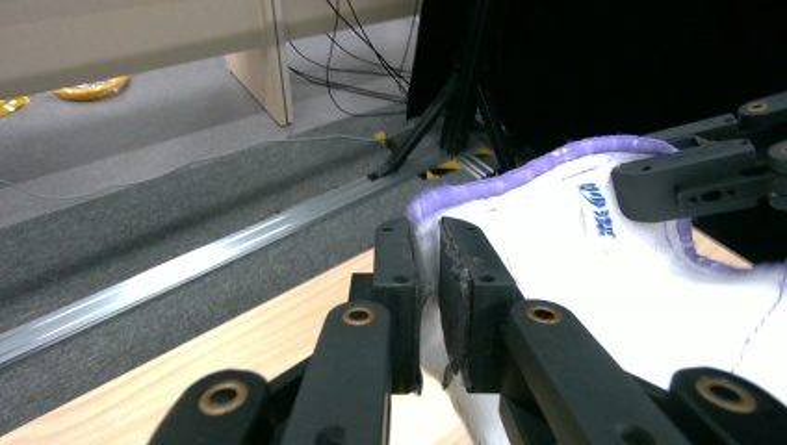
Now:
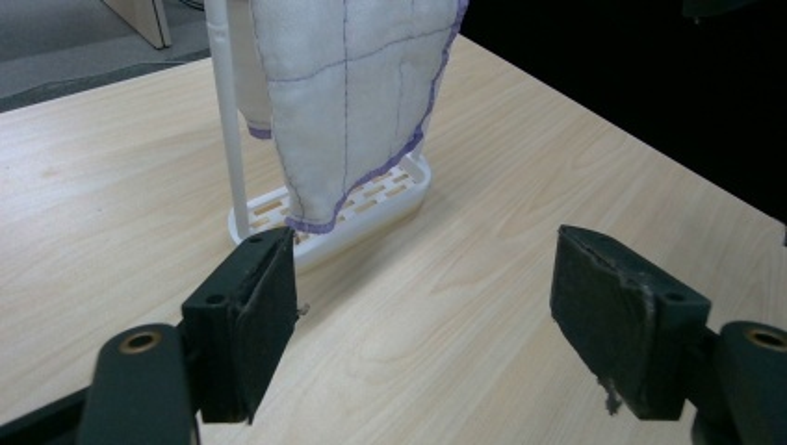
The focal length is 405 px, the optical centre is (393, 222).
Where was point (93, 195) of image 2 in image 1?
out of view
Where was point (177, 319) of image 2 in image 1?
out of view
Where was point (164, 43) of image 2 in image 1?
[287, 120]
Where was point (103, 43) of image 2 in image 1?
[236, 122]
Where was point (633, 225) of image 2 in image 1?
out of view
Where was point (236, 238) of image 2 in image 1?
out of view
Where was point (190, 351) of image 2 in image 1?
on the gripper
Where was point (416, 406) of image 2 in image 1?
out of view
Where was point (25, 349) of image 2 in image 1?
out of view
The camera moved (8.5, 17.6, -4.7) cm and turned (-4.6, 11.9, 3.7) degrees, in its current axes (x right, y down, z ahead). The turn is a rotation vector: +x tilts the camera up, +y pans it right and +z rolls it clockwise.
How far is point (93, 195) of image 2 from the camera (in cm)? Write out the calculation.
In image 1: out of view, so can't triangulate
Depth by eye ≈ 28.4 cm
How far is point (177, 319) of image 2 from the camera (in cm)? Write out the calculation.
In image 1: out of view, so can't triangulate
Depth by eye ≈ 24.0 cm
